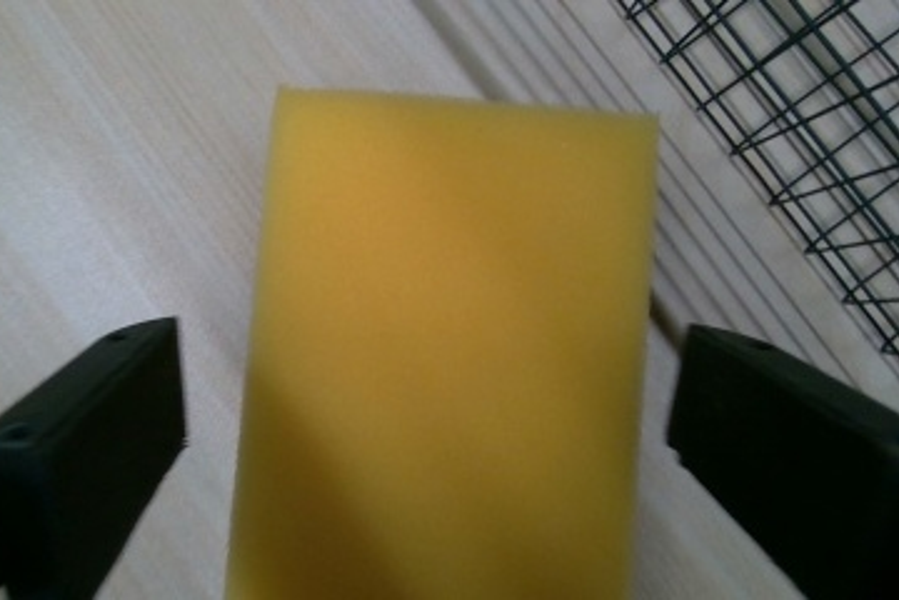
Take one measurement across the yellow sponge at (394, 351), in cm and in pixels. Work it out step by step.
True size ≈ 6.6 cm
Edge pixels: (251, 342), (642, 369)
Size in the image = √((642 - 251)² + (369 - 342)²) = 392 px
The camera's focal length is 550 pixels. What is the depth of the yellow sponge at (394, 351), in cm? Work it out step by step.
Depth = focal length × true size / size in the image = 550 × 6.6 / 392 = 9.3 cm
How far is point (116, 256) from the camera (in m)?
0.13
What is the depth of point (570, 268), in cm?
9.4
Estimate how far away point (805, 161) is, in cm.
12.2
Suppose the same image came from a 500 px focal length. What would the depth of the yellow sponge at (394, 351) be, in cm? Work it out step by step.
Depth = focal length × true size / size in the image = 500 × 6.6 / 392 = 8.4 cm
